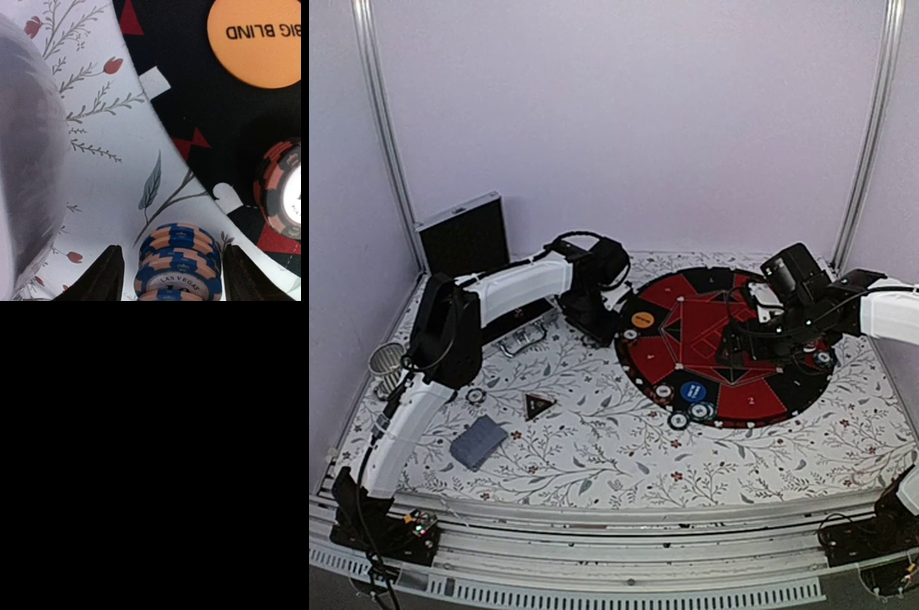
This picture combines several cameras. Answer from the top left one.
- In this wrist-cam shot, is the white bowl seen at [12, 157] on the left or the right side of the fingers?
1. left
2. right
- 1
